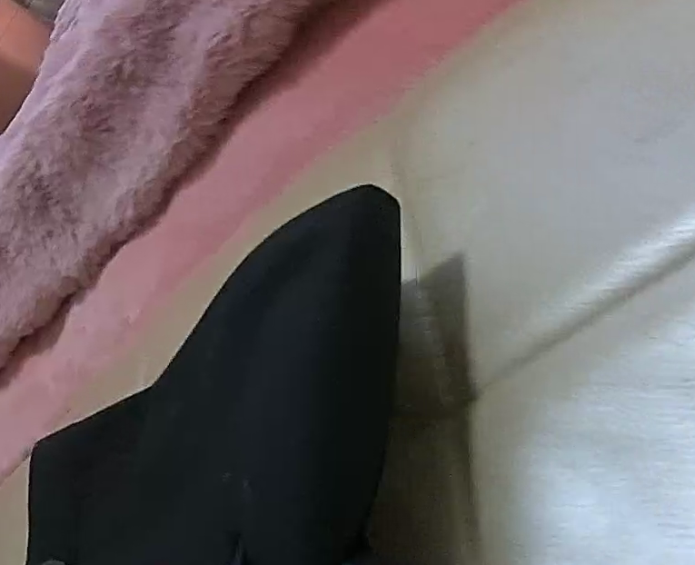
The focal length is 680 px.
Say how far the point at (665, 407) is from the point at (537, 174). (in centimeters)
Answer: Straight line: 9.1 cm.
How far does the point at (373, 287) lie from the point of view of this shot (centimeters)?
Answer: I'd estimate 17.0 cm.
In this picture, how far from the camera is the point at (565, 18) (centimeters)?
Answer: Close to 23.3 cm.
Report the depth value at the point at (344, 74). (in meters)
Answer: It's 0.330 m away.
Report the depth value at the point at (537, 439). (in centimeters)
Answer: That's 17.0 cm.
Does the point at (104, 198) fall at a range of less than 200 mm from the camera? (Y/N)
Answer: N.
